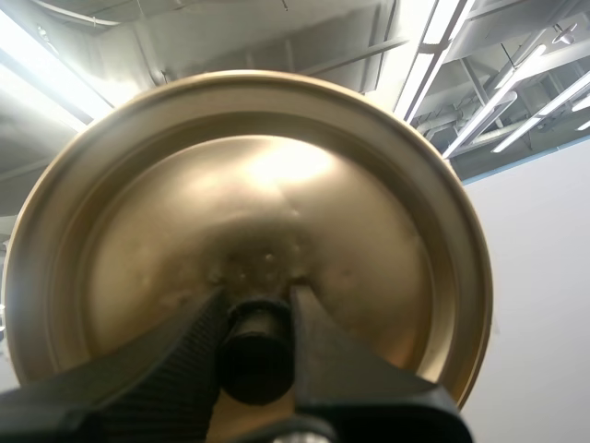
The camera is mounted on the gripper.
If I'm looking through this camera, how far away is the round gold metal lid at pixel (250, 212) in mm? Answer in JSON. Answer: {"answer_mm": 136}
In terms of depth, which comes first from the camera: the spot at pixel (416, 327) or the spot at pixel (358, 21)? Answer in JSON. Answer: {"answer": "spot at pixel (416, 327)"}
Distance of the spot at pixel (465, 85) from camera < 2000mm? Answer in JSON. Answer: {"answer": false}
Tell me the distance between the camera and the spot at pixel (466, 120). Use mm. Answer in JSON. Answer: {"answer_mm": 4535}
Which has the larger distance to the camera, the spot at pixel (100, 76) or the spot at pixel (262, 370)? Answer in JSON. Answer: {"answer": "spot at pixel (100, 76)"}
